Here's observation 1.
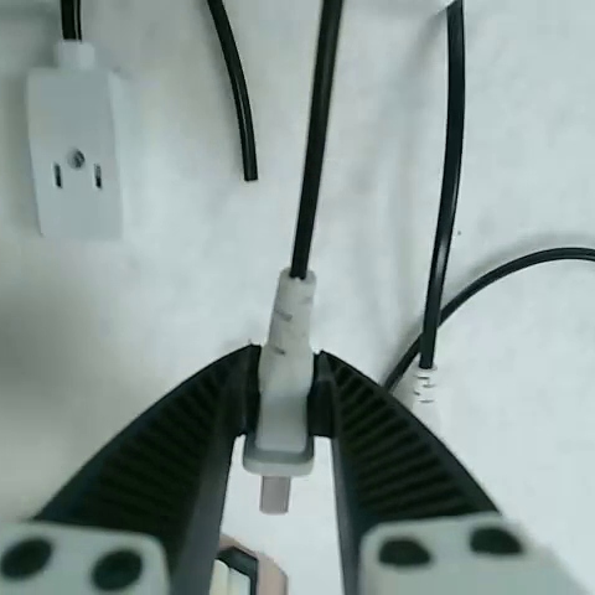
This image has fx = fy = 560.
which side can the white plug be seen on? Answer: Left.
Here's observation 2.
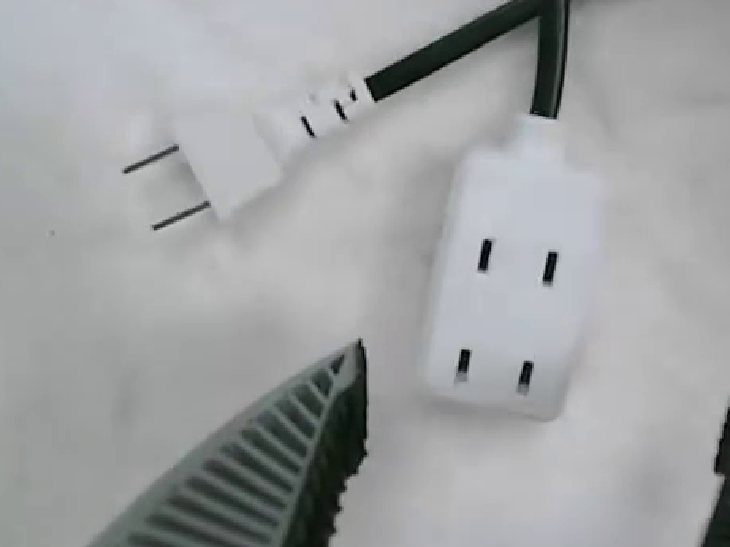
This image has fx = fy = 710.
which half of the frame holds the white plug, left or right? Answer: Right.
